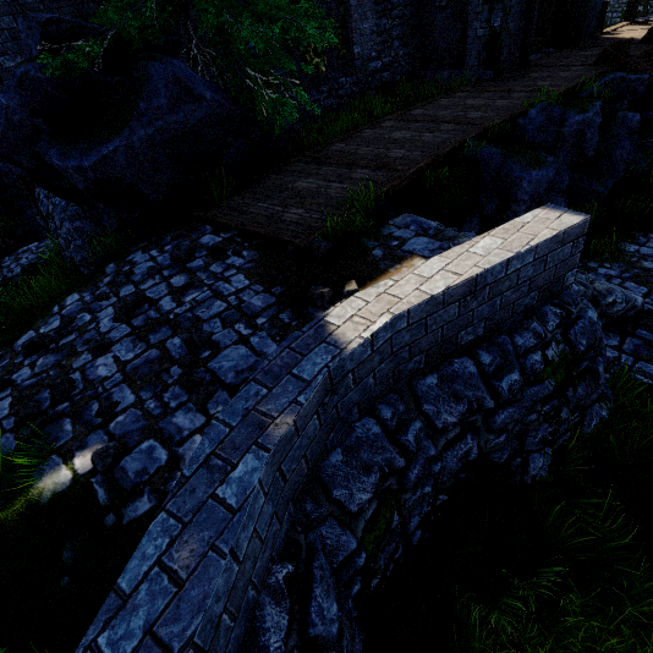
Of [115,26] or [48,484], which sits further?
[115,26]

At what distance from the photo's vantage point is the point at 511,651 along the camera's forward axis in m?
3.28

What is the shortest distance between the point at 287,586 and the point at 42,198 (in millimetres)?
9256

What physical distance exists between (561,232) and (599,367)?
1585 millimetres

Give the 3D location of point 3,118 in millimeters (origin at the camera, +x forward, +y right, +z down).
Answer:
(4986, -4382, -2825)

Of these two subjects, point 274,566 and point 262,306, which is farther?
point 262,306

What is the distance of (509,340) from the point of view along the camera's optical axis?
3.76m

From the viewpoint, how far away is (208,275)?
5.10m

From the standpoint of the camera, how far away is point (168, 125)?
5.69 metres

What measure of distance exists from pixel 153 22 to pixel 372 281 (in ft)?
15.8

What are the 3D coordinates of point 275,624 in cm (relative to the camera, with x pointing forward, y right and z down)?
(217, -28, 160)

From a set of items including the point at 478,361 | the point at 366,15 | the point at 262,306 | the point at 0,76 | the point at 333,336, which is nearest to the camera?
the point at 333,336

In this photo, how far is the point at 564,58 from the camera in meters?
12.4

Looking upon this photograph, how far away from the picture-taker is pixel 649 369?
546 cm

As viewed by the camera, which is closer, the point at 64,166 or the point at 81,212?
the point at 64,166

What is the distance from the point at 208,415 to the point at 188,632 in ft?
5.84

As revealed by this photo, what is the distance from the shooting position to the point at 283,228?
228 inches

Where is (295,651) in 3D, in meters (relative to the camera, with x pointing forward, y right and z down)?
(2.18, -0.17, 1.75)

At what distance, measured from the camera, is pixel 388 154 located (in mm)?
7688

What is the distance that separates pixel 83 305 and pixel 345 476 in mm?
4327

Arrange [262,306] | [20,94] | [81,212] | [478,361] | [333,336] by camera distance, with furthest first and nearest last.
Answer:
[81,212] → [20,94] → [262,306] → [478,361] → [333,336]

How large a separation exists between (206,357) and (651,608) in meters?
4.37

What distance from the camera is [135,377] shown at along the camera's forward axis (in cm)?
378
